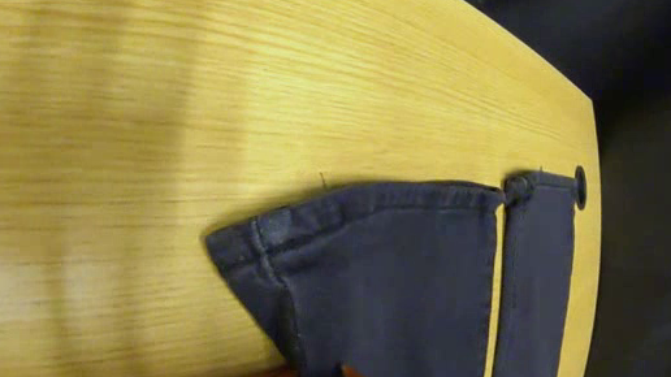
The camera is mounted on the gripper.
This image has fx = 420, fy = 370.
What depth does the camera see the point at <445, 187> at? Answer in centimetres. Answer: About 19.8 cm.
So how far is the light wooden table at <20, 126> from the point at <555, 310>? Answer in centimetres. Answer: About 39.3 cm.
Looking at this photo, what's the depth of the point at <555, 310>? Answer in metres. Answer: About 0.321 m.
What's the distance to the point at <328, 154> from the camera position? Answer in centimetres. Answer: About 15.7 cm.
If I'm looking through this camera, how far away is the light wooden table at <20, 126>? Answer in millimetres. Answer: About 85 mm.
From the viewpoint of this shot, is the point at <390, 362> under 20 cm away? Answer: Yes.
